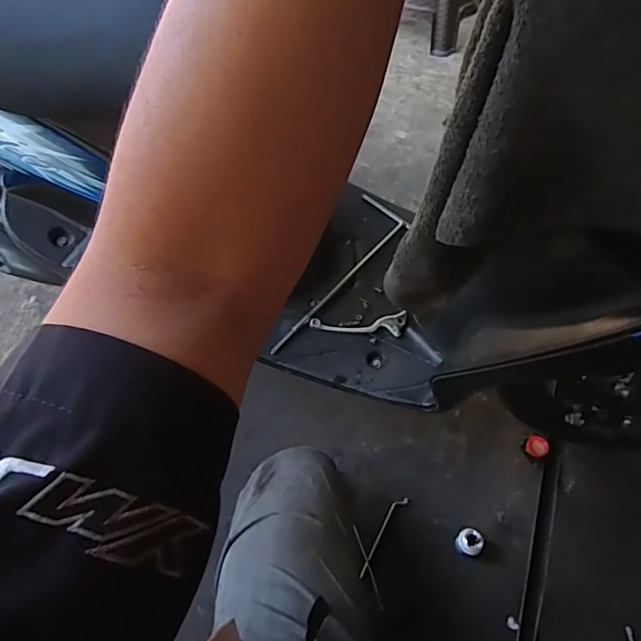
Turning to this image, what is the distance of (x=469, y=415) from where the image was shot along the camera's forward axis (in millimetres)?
1032

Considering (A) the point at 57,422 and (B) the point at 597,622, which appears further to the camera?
(B) the point at 597,622

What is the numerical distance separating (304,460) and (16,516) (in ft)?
2.185

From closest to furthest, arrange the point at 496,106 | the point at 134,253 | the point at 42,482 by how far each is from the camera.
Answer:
the point at 42,482
the point at 134,253
the point at 496,106

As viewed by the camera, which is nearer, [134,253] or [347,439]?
[134,253]

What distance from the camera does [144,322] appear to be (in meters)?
0.174

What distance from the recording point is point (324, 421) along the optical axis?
106.5 centimetres

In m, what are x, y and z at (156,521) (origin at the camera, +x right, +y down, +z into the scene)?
(-0.054, 0.066, 0.165)

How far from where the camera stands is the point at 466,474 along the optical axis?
969 millimetres

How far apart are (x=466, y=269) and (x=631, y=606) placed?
783 millimetres

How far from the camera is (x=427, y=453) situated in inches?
38.96

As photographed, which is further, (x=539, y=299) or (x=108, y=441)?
(x=539, y=299)

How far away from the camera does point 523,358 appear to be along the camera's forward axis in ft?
1.844

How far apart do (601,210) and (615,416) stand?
53.2cm

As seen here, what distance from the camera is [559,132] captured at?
0.998 feet

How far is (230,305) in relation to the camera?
0.631ft

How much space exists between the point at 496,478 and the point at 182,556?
2.936ft

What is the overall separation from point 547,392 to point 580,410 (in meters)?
0.051

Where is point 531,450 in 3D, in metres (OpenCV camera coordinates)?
(0.414, 0.255, 0.982)

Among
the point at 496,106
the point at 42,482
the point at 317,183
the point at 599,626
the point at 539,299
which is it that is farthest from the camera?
the point at 599,626

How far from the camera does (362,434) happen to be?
1036 millimetres

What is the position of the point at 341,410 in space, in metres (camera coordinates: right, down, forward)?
(0.046, 0.192, 1.062)

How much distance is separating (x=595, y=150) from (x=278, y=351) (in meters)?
0.589
